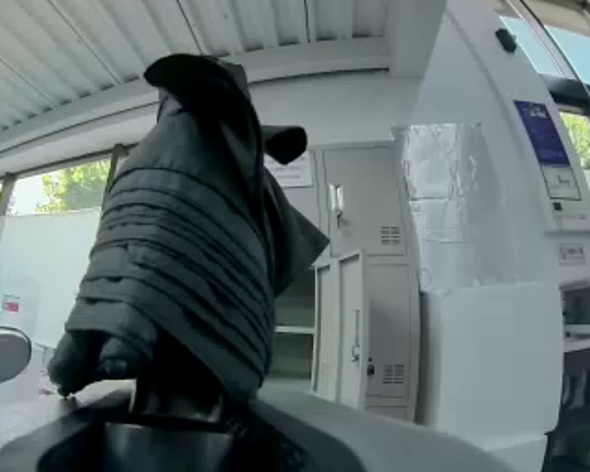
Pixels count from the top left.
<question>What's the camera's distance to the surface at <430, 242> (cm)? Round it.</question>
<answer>Approx. 107 cm</answer>
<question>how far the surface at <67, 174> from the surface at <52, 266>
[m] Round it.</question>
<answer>Approx. 0.97 m</answer>
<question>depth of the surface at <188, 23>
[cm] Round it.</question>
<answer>Approx. 148 cm</answer>
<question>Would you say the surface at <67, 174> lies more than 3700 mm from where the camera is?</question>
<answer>No</answer>
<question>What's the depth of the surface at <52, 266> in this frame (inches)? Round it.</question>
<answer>Approx. 67 in</answer>
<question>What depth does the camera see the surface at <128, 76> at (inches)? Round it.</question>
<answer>Approx. 69 in</answer>
